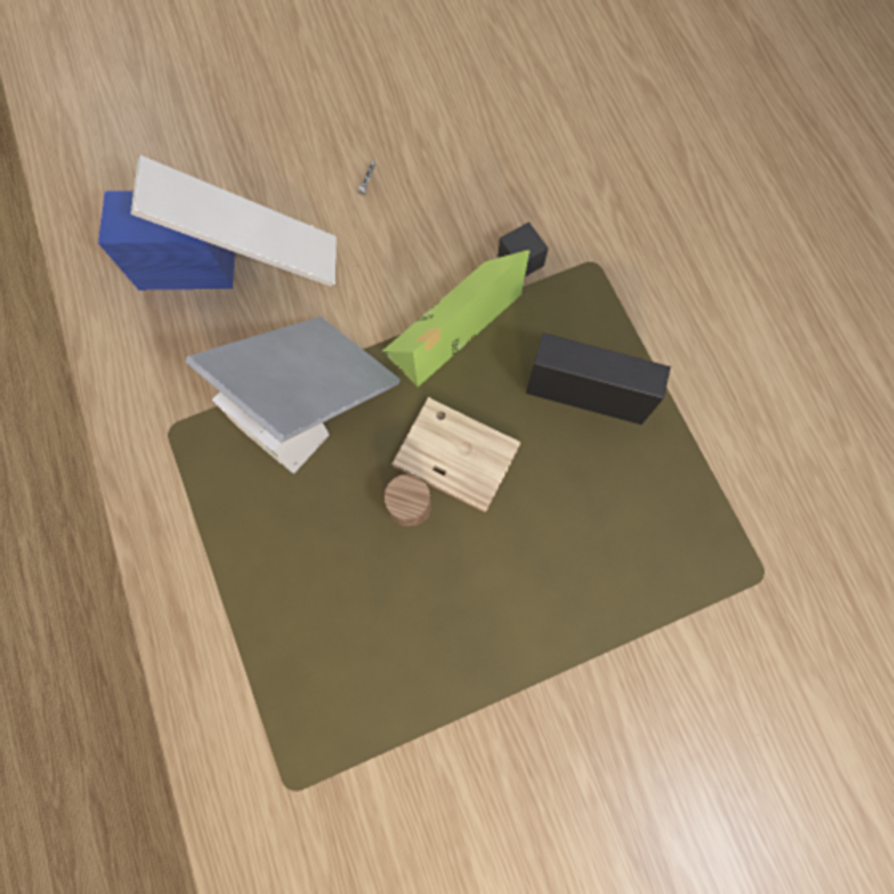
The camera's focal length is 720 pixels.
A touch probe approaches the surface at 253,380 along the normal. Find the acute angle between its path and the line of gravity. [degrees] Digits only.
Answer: 45
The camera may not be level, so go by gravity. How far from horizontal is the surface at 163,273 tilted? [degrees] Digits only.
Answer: 90
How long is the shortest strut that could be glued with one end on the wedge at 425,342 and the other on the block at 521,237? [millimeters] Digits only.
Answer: 6
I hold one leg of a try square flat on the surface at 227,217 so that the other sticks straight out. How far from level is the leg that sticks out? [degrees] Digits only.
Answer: 49
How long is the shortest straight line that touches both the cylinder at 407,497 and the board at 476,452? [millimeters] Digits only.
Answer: 5
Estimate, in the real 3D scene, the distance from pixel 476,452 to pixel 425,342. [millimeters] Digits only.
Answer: 101
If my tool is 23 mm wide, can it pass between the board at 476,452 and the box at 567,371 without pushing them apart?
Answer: Yep.
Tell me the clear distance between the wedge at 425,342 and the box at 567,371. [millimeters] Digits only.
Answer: 54
